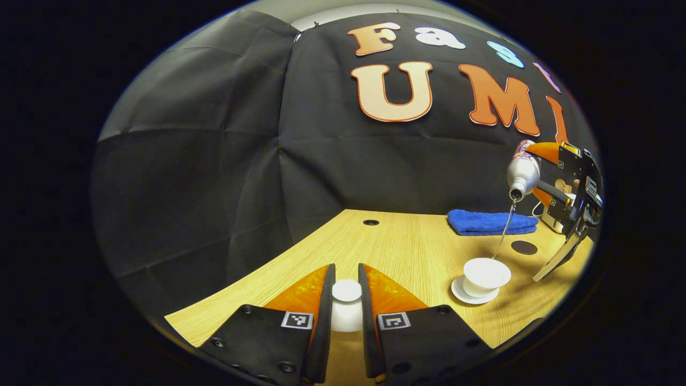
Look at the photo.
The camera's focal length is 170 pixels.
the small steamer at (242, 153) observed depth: can't see any small steamer
Euclidean distance the spot at (436, 232) to the spot at (333, 213): 43.8 centimetres
Euclidean the spot at (433, 167)–the spot at (295, 272): 58.0 centimetres
the folded blue cloth depth: 41.7 centimetres
